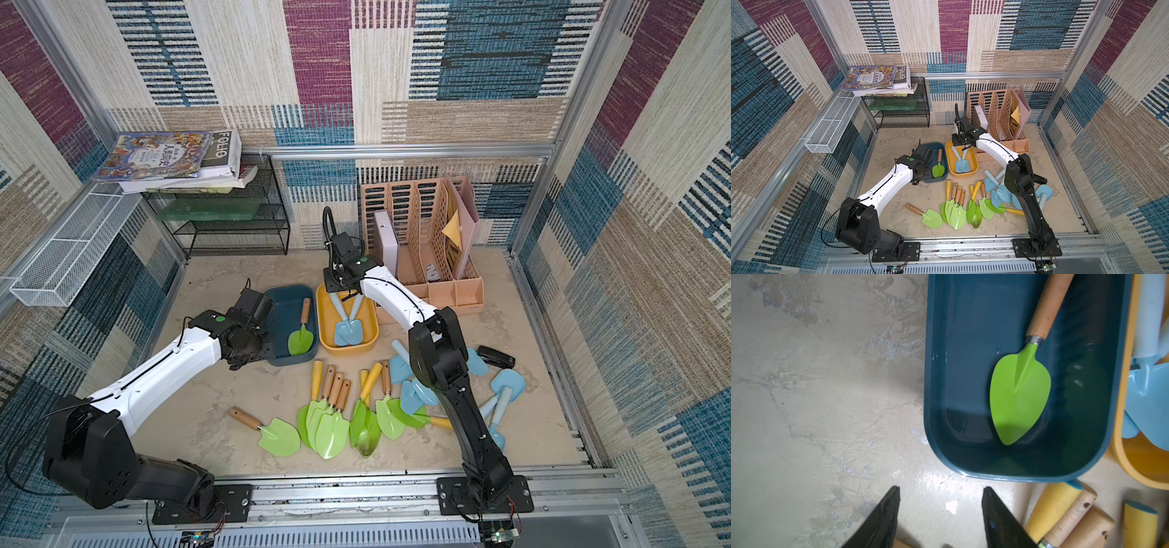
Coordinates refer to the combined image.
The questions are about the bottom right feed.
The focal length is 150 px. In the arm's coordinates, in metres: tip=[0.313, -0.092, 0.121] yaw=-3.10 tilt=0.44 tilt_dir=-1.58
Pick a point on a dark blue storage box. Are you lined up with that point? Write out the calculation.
Dark blue storage box: pixel (944, 368)
Going straight down, the gripper lands at: (943, 469)
Offset right in the picture ≈ 0.003 m
Offset up in the picture ≈ 0.091 m
Picture right, in the arm's axes = (cos(yaw), sin(yaw)) = (cos(-3.10), sin(-3.10)) = (-0.999, -0.042)
Picture up, in the arm's axes = (-sin(yaw), cos(yaw)) = (0.042, -0.999)
Move = offset right · picture right + offset up · picture up = 0.003 · (-0.999, -0.042) + 0.091 · (0.042, -0.999) = (0.001, -0.091) m
Target = tip + move = (0.313, -0.092) + (0.001, -0.091) = (0.314, -0.183) m
Length of the move = √(0.001² + (-0.091)²) = 0.091 m
Lined up (within 0.02 m)? 0.091 ≥ 0.02, so no
